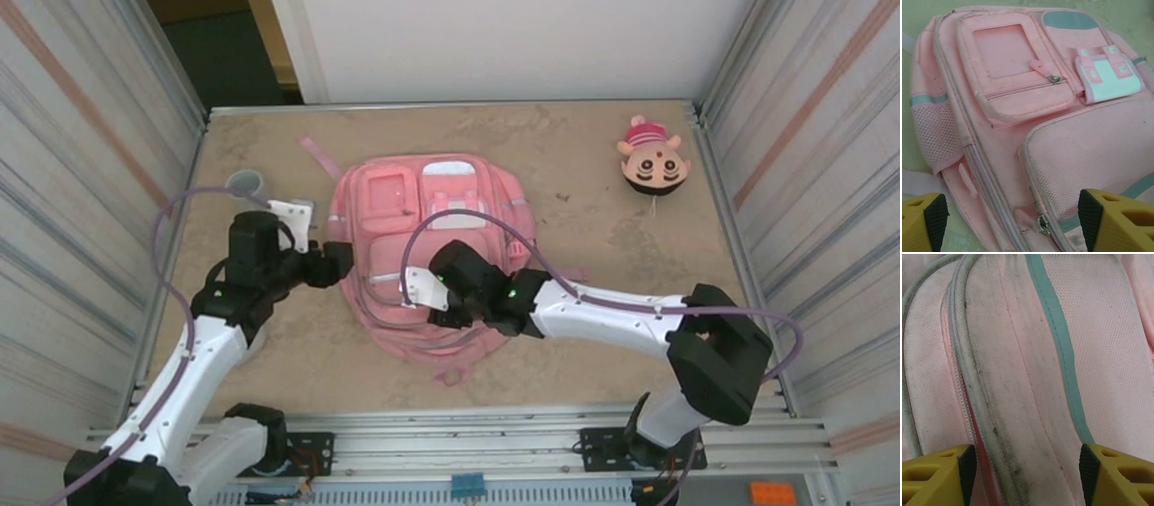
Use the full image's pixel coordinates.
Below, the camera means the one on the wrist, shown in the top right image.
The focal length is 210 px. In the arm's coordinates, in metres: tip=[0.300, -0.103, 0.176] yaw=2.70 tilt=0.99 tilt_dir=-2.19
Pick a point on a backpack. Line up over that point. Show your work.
Backpack: at (1063, 136)
Going straight down, the gripper lands at: (978, 222)
Error right in the picture ≈ 0.074 m
Error up in the picture ≈ 0.078 m
Picture right, in the arm's axes = (cos(yaw), sin(yaw)) = (cos(2.70), sin(2.70)) = (-0.904, 0.427)
Picture up, in the arm's axes = (-sin(yaw), cos(yaw)) = (-0.427, -0.904)
Move = error right · picture right + error up · picture up = 0.074 · (-0.904, 0.427) + 0.078 · (-0.427, -0.904) = (-0.100, -0.039) m
Target = tip + move = (0.300, -0.103) + (-0.100, -0.039) = (0.200, -0.142) m
Length of the move = √((-0.100)² + (-0.039)²) = 0.107 m
Already lined up (within 0.02 m)? 0.107 ≥ 0.02, so no
